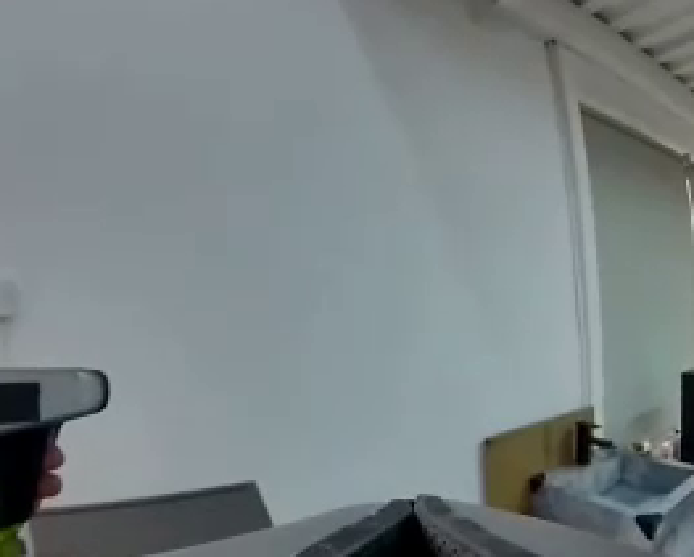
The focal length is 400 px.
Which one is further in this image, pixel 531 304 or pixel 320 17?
pixel 531 304

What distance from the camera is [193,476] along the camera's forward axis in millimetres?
929

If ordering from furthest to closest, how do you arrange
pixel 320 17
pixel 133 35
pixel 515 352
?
pixel 515 352
pixel 320 17
pixel 133 35

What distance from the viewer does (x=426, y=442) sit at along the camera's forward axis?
118.3cm

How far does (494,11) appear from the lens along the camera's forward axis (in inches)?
58.10

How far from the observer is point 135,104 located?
0.965 meters

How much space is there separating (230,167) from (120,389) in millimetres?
617

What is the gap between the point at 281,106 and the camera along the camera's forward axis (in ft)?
3.642

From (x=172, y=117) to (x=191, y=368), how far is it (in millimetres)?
642

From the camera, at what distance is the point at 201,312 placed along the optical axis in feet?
3.227

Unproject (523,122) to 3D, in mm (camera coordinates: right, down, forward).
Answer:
(714, -660, 1499)

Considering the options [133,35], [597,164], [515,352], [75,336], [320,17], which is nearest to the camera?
[75,336]

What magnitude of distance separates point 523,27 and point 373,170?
1.148 m

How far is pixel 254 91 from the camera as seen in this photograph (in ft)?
3.557

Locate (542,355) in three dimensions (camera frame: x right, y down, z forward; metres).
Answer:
(0.759, 0.297, 1.416)

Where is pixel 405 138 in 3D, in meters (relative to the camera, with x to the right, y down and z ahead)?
(0.181, -0.458, 1.258)

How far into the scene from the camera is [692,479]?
98.9 cm

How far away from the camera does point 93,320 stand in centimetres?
88.7

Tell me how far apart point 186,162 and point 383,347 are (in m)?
0.743

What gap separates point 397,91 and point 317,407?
1030mm

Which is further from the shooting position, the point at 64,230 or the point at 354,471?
the point at 354,471

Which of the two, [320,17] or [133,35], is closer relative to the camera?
[133,35]

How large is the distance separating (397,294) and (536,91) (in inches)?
46.38
